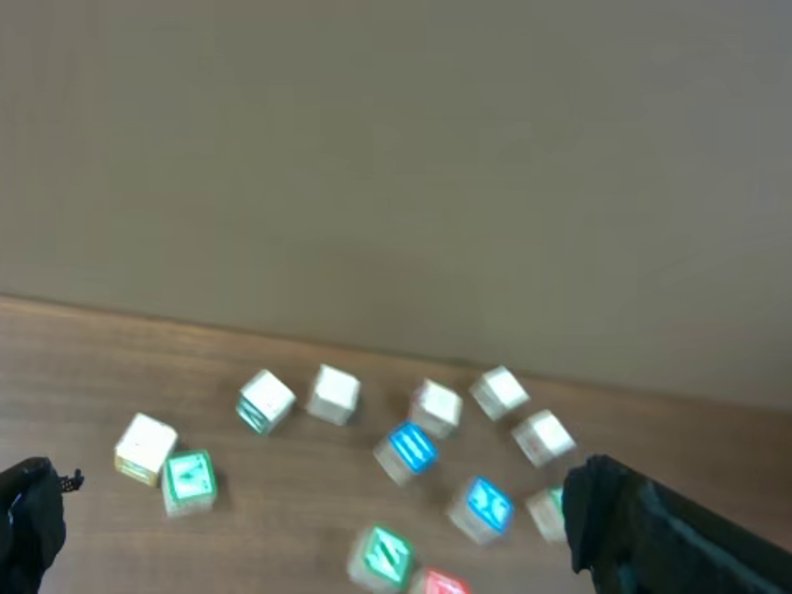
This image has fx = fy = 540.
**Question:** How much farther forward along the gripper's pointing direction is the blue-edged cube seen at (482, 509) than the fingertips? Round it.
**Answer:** 22 cm

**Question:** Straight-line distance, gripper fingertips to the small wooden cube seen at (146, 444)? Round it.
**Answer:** 29 cm

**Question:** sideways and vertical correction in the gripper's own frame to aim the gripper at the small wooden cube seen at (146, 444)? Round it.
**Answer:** left: 12 cm; down: 17 cm

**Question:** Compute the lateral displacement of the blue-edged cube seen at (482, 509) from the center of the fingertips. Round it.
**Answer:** right: 12 cm

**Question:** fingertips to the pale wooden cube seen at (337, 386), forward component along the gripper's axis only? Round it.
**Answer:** 28 cm

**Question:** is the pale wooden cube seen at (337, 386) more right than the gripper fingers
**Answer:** yes

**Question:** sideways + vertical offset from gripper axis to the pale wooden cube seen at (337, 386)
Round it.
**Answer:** right: 1 cm; down: 18 cm

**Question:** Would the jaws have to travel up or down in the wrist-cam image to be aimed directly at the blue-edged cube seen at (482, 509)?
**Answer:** down

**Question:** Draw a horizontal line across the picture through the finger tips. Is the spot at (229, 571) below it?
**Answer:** yes

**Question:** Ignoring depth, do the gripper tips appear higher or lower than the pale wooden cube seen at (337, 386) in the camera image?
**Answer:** lower

